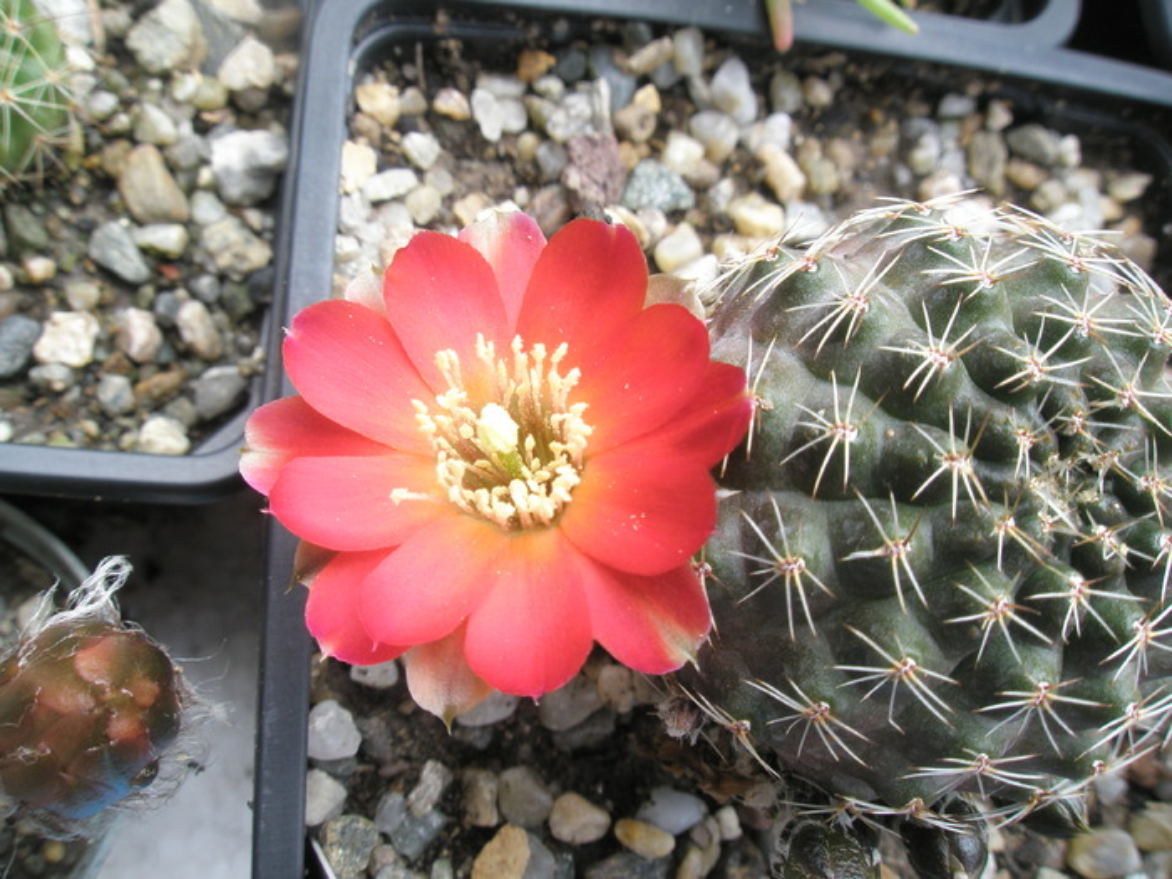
For a two-finger grasp, how wide is the flower center at <508, 434>, in millimetres?
Answer: 13 millimeters
Which is farther out, the grey stone at <151, 188> or the flower center at <508, 434>?
(A) the grey stone
(B) the flower center
Answer: (A) the grey stone
Teleop here, how wide is the red petal at <355, 499> so I can set the jaws, in millimetres?
Answer: 7 millimeters
How wide is the red cactus flower at <503, 459> from the gripper's point of view?
(A) 26 millimeters
(B) 39 millimeters
Answer: (B) 39 millimeters
From where this photo was taken, how far away is the red cactus flower at <503, 459>?
(A) 254 millimeters
(B) 117 millimeters
Answer: (B) 117 millimeters
